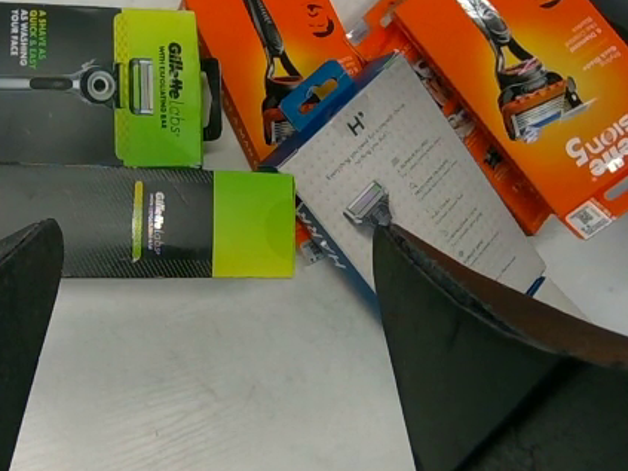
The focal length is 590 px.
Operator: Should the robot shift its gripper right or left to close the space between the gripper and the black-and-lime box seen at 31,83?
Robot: Left.
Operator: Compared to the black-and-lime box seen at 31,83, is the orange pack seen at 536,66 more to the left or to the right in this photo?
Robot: Right.
